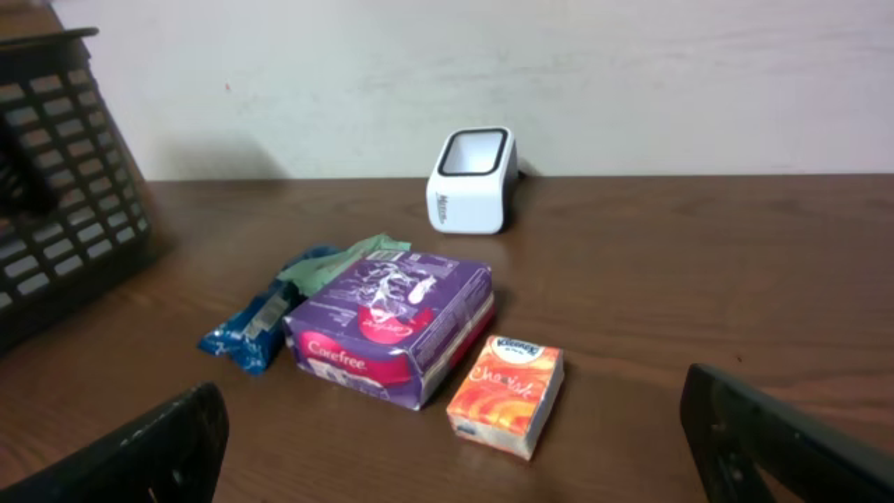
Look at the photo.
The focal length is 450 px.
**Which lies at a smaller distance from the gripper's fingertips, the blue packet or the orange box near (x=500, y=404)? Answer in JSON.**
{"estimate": "orange box"}

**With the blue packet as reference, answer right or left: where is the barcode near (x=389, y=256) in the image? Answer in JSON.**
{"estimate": "right"}

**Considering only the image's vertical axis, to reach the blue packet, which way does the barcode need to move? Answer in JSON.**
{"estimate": "down"}

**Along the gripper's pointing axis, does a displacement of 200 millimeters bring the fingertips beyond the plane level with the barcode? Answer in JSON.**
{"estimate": false}

